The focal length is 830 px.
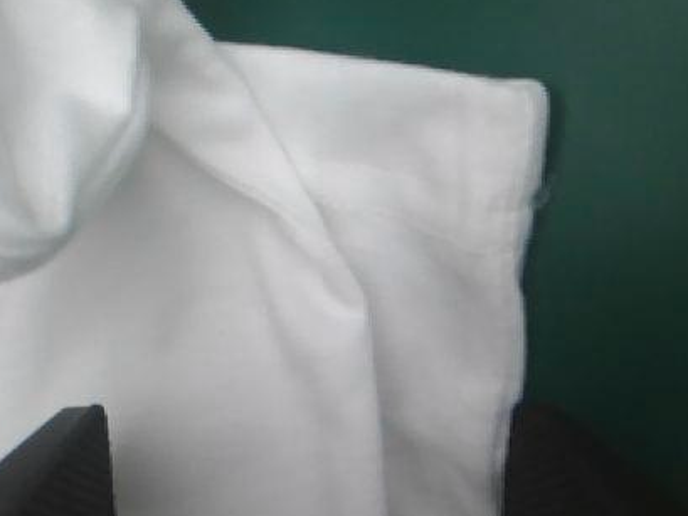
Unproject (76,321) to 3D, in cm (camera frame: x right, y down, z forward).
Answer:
(-5.0, 1.2, 15.3)

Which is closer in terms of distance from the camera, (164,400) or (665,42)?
(665,42)

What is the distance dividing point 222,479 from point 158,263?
4.0 centimetres

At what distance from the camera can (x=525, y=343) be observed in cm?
12.4

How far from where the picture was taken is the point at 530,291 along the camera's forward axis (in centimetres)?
12.2

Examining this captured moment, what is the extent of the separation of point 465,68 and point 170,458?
85 millimetres

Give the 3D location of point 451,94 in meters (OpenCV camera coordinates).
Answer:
(0.015, -0.023, 0.120)

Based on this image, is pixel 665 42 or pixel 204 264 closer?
pixel 665 42

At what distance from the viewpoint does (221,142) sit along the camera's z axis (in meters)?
0.137

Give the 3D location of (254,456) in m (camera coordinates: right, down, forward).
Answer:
(-0.015, 0.034, 0.141)

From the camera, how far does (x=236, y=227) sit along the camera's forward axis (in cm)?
13.9

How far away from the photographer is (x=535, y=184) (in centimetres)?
11.8

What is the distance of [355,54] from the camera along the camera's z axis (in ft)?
0.419

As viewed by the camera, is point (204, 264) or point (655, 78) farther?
point (204, 264)

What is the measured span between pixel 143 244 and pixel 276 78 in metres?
0.038

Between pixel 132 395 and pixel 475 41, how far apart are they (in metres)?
0.086

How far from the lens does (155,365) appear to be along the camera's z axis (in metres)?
0.147

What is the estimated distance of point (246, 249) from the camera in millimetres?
139

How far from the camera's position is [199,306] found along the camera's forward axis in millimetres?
143

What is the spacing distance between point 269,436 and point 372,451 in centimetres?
1.8
